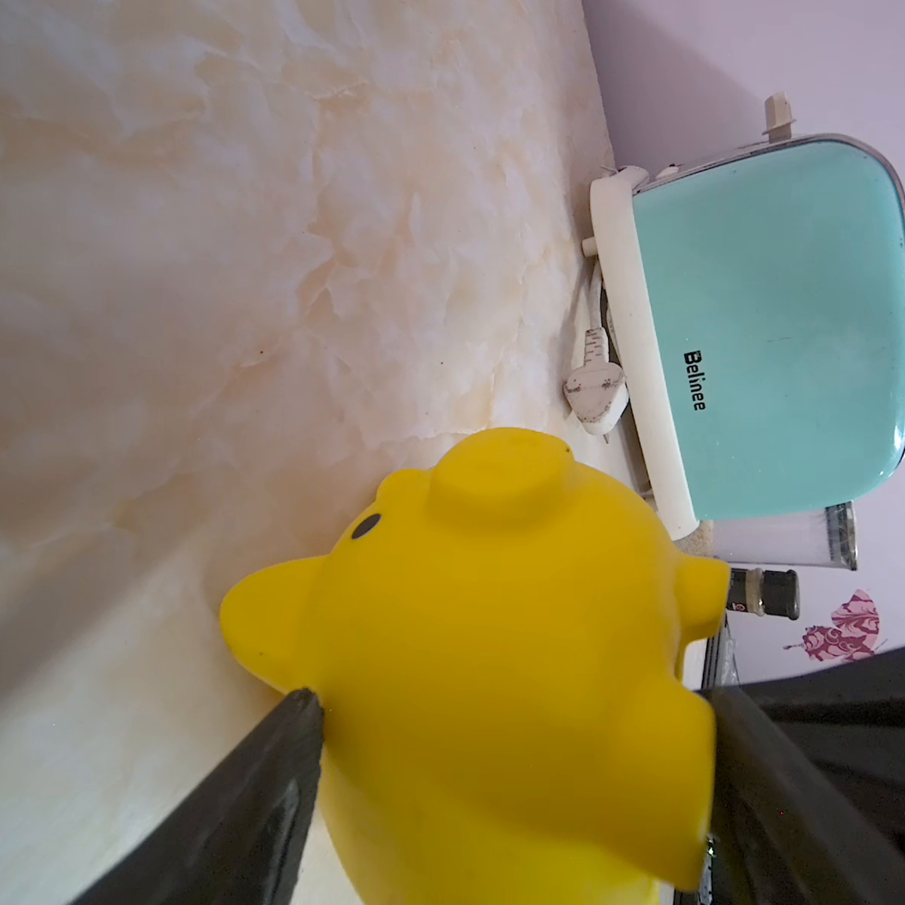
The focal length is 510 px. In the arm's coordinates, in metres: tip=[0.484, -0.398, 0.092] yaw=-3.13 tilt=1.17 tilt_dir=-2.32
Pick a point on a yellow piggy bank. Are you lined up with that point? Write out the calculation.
Yellow piggy bank: at (489, 627)
Where the gripper would land if lowered straight down: (507, 719)
Gap right in the picture ≈ -0.008 m
Gap up in the picture ≈ 0.016 m
Picture right, in the arm's axes = (cos(yaw), sin(yaw)) = (cos(-3.13), sin(-3.13)) = (-1.000, -0.012)
Picture up, in the arm's axes = (-sin(yaw), cos(yaw)) = (0.012, -1.000)
Move = gap right × picture right + gap up × picture up = -0.008 × (-1.000, -0.012) + 0.016 × (0.012, -1.000) = (0.008, -0.016) m
Goal = tip + move = (0.484, -0.398) + (0.008, -0.016) = (0.492, -0.414) m
Distance to move = √(0.008² + (-0.016)²) = 0.018 m
Lined up (within 0.02 m)? 0.018 < 0.02, so yes
